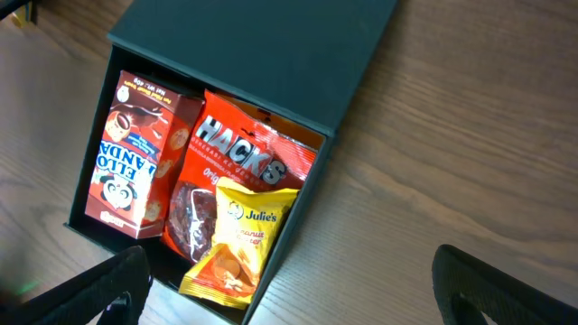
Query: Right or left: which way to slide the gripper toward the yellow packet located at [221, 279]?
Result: left
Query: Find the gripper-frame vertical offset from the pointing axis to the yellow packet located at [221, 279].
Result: down 0.117 m
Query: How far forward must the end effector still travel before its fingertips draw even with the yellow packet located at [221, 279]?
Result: 0.106 m
